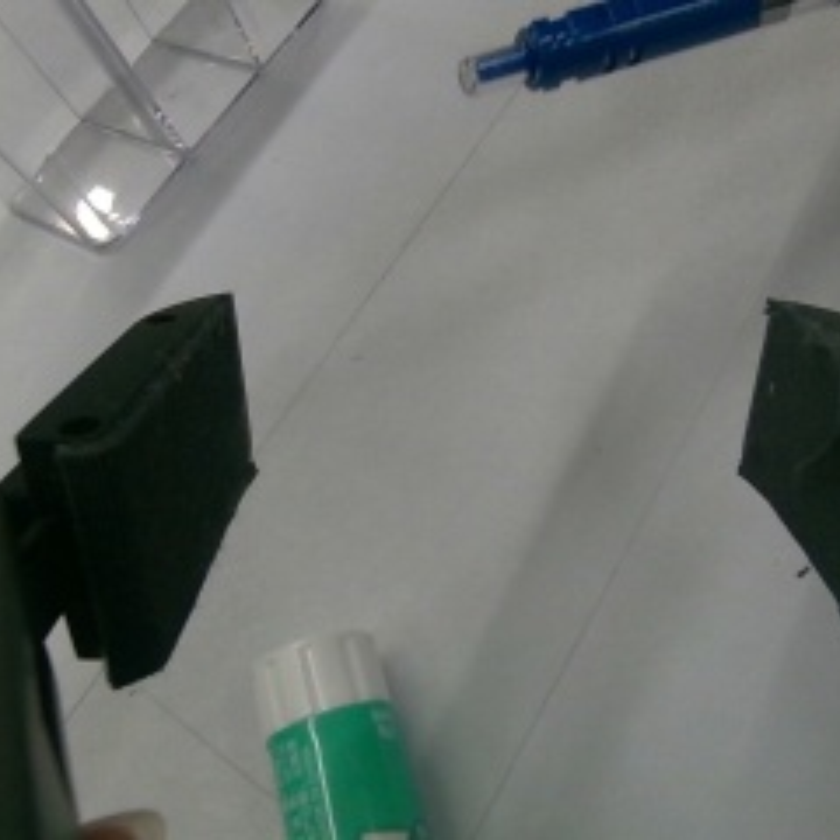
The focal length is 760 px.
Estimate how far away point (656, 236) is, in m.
0.196
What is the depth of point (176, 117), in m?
0.240
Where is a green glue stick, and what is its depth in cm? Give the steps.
Pixel: (341, 771)
Edges: (269, 758), (399, 731)
Span in the image = sqrt((399 - 269)^2 + (758 - 731)^2) = 133 px
True span ≈ 2.4 cm
Distance = focal length * true span / span in the image = 760 * 2.4 / 133 = 13.7 cm
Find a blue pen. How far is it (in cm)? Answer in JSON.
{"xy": [568, 40], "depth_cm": 12.6}
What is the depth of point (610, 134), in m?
0.214
